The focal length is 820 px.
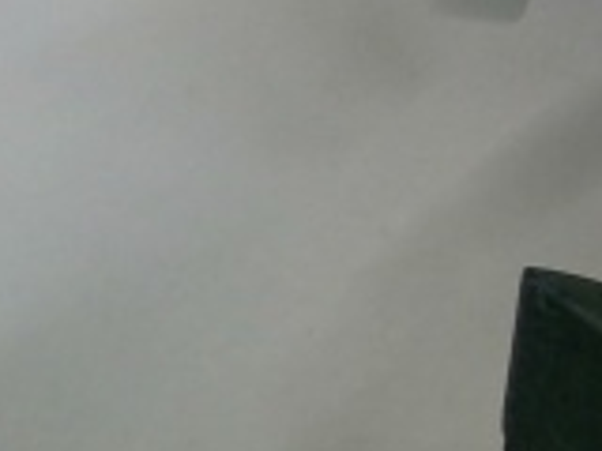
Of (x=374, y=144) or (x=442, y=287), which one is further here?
(x=374, y=144)

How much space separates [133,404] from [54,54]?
13.6cm

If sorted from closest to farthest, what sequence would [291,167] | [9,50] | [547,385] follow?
[547,385], [291,167], [9,50]

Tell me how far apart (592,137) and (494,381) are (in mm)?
90

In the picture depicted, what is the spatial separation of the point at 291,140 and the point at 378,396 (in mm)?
86

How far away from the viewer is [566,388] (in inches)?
3.69

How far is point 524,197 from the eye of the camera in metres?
0.23

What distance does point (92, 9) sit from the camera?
28.3 cm

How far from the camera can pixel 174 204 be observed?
0.22 metres

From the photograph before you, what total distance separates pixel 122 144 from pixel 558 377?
0.17m

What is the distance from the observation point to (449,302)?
0.21 metres

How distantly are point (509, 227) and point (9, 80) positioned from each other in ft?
0.52

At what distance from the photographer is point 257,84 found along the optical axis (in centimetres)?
25.9

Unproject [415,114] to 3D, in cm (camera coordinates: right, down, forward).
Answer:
(3.3, -3.3, 25.3)

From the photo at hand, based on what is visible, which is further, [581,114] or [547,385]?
[581,114]

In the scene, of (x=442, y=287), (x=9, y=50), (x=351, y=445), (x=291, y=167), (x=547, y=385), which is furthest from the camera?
(x=9, y=50)

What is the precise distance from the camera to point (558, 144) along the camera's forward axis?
246 mm

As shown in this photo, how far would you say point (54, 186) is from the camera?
0.23m

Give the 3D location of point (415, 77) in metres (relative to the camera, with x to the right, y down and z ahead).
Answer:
(0.034, -0.046, 0.264)

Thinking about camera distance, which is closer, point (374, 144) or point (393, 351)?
point (393, 351)

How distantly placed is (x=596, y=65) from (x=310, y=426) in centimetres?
15.5

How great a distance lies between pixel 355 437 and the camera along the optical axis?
0.596ft

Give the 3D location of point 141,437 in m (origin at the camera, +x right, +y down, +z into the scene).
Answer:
(-0.036, 0.048, 0.178)
